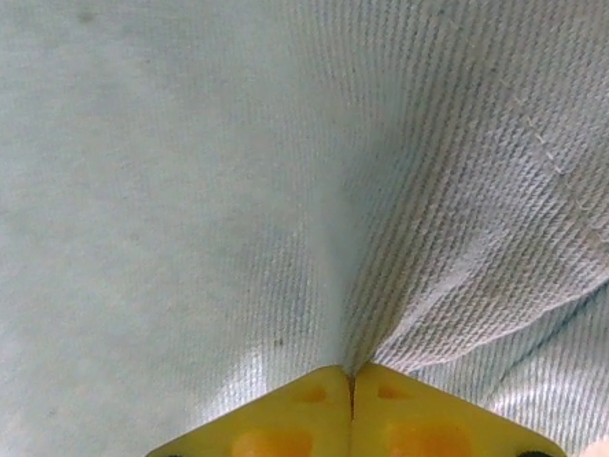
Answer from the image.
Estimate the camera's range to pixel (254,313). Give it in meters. 0.131 m.
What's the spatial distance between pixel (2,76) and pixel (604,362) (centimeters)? 14.9 cm.
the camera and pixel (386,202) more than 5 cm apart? Yes.
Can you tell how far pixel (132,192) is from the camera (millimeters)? 133 mm.
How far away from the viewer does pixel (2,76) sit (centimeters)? 13.1 cm.
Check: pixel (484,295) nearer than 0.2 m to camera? Yes.
